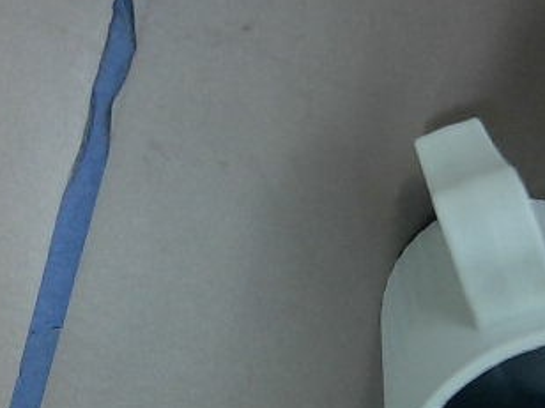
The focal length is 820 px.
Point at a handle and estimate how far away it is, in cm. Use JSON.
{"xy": [478, 193], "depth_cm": 17.0}
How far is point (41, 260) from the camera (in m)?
0.261
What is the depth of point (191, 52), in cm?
23.4
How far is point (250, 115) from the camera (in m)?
0.240
